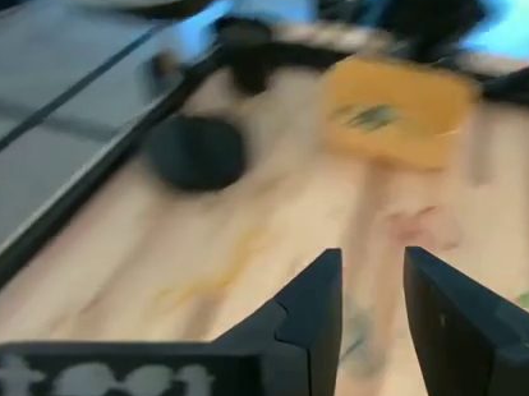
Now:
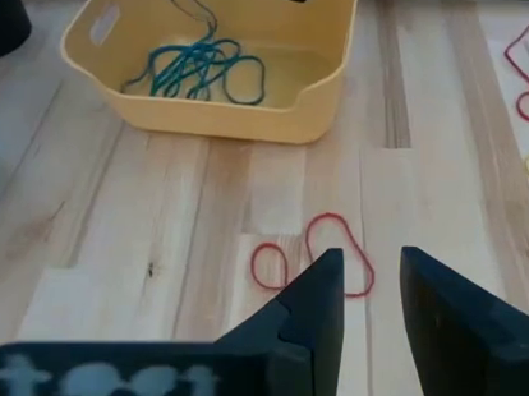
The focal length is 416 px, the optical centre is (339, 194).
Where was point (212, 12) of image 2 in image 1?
[382, 92]
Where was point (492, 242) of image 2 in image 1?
[528, 243]
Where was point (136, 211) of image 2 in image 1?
[327, 184]
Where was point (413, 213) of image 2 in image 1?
[482, 219]
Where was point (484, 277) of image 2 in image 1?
[519, 258]
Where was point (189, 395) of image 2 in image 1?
on the gripper
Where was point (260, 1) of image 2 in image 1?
[411, 91]
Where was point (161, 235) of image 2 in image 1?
[340, 198]
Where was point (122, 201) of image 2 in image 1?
[320, 178]
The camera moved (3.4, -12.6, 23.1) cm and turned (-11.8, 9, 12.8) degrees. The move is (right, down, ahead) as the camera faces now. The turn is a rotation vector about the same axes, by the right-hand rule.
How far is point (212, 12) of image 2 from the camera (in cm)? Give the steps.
Match in image 1: (382, 92)
Lens distortion: small
Corrected for the turn = (382, 92) rotated by (11.8, -9, -12.8) degrees = (282, -5)
Parallax in x = 282 − 212 = 70 px
Pixels from centre = 282 − 339 = -57 px
Depth = (focal length × move right − pixels from centre × move ahead) ÷ parallax = (416 × 3.4 − (-57) × 23.1) ÷ 70 = (1414.4 − (-1316.7)) ÷ 70 = 2731.1 ÷ 70 = 39.0 cm
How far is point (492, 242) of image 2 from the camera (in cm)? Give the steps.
Match in image 1: (528, 243)
Lens distortion: small
Corrected for the turn = (528, 243) rotated by (11.8, -9, -12.8) degrees = (452, 123)
Parallax in y = 123 − 242 = -119 px
Pixels from centre = 123 − 194 = -71 px
Depth = (focal length × move down − pixels from centre × move ahead) ÷ parallax = (416 × (-12.6) − (-71) × 23.1) ÷ (-119) = (-5241.6 − (-1640.1)) ÷ (-119) = -3601.5 ÷ (-119) = 30.3 cm
